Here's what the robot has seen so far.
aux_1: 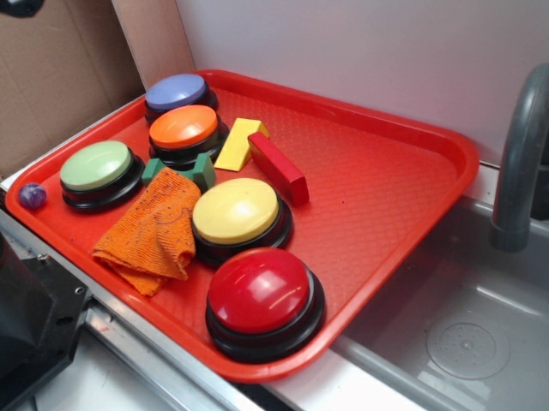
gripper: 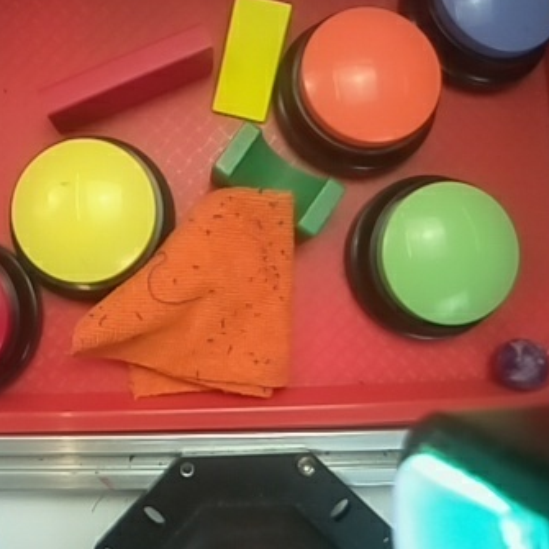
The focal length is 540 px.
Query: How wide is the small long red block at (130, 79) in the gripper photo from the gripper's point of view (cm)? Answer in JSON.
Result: {"answer_cm": 2.5}
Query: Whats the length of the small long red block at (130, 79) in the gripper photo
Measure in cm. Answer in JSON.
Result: {"answer_cm": 8.8}
